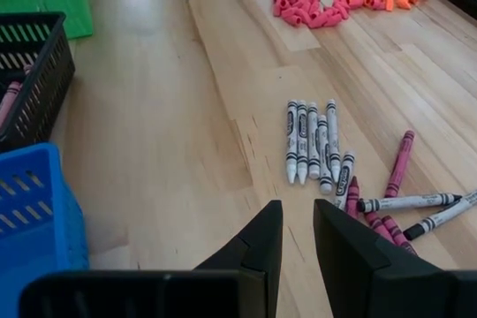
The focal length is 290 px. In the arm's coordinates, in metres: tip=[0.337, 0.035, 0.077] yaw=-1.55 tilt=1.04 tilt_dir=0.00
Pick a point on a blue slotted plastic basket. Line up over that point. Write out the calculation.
Blue slotted plastic basket: at (39, 230)
Spot straight below the gripper: (285, 280)
Error right in the image ~ -0.162 m
Error up in the image ~ 0.027 m
Image right, in the arm's axes = (cos(yaw), sin(yaw)) = (cos(-1.55), sin(-1.55)) = (0.021, -1.000)
Image up, in the arm's axes = (-sin(yaw), cos(yaw)) = (1.000, 0.021)
Move = error right * image right + error up * image up = -0.162 * (0.021, -1.000) + 0.027 * (1.000, 0.021) = (0.024, 0.163) m
Target = tip + move = (0.337, 0.035) + (0.024, 0.163) = (0.361, 0.198) m
Distance to move = sqrt(0.024**2 + 0.163**2) = 0.165 m
Lined up already (within 0.02 m)? 0.165 >= 0.02, so no
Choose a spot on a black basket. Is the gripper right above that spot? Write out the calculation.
Black basket: at (29, 34)
Spot straight below the gripper: (285, 280)
Error right in the image ~ -0.232 m
Error up in the image ~ 0.198 m
Image right, in the arm's axes = (cos(yaw), sin(yaw)) = (cos(-1.55), sin(-1.55)) = (0.021, -1.000)
Image up, in the arm's axes = (-sin(yaw), cos(yaw)) = (1.000, 0.021)
Move = error right * image right + error up * image up = -0.232 * (0.021, -1.000) + 0.198 * (1.000, 0.021) = (0.193, 0.236) m
Target = tip + move = (0.337, 0.035) + (0.193, 0.236) = (0.530, 0.271) m
Distance to move = sqrt(0.193**2 + 0.236**2) = 0.305 m
Lined up (within 0.02 m)? 0.305 >= 0.02, so no
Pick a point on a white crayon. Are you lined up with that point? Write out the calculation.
White crayon: at (312, 109)
Spot straight below the gripper: (285, 280)
Error right in the image ~ 0.028 m
Error up in the image ~ 0.149 m
Image right, in the arm's axes = (cos(yaw), sin(yaw)) = (cos(-1.55), sin(-1.55)) = (0.021, -1.000)
Image up, in the arm's axes = (-sin(yaw), cos(yaw)) = (1.000, 0.021)
Move = error right * image right + error up * image up = 0.028 * (0.021, -1.000) + 0.149 * (1.000, 0.021) = (0.150, -0.025) m
Target = tip + move = (0.337, 0.035) + (0.150, -0.025) = (0.487, 0.010) m
Distance to move = sqrt(0.150**2 + (-0.025)**2) = 0.152 m
Lined up (within 0.02 m)? 0.152 >= 0.02, so no
